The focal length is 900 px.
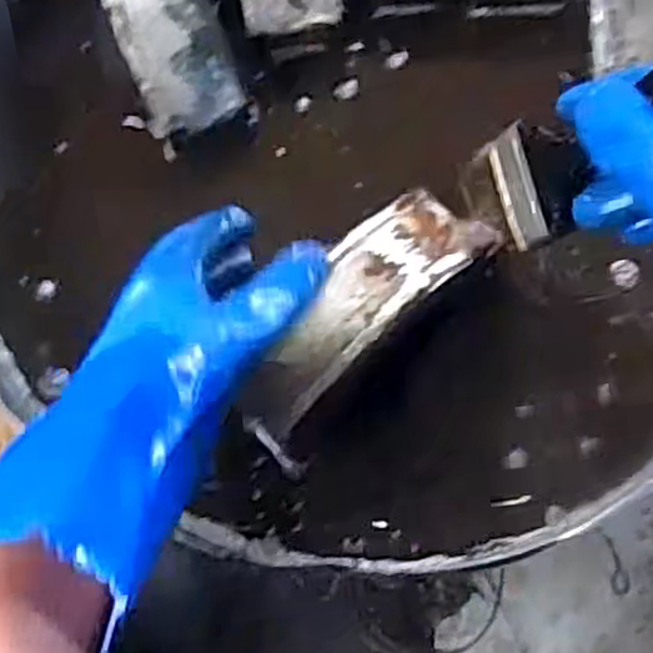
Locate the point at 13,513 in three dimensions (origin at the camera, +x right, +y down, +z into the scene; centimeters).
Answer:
(-11.3, 6.8, 34.3)

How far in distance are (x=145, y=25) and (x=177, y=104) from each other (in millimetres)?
52

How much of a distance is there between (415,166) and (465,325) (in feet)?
0.367

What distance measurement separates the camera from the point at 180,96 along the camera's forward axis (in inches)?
23.04

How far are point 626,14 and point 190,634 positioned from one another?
639 mm

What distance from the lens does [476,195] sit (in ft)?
1.778

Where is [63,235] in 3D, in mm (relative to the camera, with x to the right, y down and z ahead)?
(-174, -61, 622)

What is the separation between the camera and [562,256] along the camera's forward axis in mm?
569

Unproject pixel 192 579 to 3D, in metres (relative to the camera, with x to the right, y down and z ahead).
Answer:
(-0.120, 0.231, 0.840)

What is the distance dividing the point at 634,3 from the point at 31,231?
41.8cm

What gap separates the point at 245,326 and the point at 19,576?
0.470 ft

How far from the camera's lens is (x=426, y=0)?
632 mm

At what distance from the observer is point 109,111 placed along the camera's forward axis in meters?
0.640

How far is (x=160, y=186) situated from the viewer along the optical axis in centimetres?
63.4

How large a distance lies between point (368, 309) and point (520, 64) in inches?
8.82

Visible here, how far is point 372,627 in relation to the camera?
2.687 feet

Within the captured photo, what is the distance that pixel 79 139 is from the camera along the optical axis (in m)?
0.632

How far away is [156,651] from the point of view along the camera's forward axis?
32.82 inches
